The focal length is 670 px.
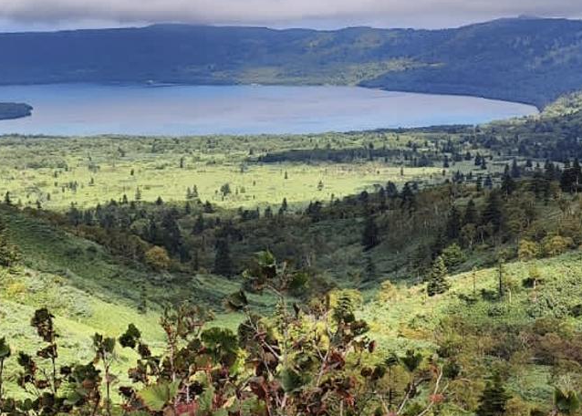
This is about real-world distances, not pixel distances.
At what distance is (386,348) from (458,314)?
58.9 feet

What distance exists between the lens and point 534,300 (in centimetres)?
6111

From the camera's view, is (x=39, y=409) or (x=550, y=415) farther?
(x=39, y=409)

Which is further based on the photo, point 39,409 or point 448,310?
point 448,310

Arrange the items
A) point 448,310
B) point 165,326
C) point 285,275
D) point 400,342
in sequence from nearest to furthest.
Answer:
point 285,275
point 165,326
point 400,342
point 448,310

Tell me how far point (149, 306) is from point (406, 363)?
72928 millimetres

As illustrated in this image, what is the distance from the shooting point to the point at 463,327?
57.1 m

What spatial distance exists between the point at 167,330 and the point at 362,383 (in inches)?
63.7

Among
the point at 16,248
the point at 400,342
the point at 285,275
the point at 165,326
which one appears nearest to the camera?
the point at 285,275

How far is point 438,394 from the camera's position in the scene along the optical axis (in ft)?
15.6

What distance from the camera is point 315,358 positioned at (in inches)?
207

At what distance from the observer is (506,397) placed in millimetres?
28870

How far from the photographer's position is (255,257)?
4.23 m

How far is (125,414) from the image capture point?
5.19 metres

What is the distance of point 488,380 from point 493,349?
2173 centimetres

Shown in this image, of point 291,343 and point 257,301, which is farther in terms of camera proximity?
point 257,301

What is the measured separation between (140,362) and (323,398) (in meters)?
1.43

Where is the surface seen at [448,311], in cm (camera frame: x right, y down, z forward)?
(1478, 955, 6336)

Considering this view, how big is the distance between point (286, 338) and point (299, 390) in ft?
1.80

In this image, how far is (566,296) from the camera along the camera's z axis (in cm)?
6109

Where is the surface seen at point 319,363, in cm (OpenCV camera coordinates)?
(23, 115, 519)

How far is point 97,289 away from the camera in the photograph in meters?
74.9

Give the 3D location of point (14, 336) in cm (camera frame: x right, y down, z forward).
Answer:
(-1729, 790, 4480)
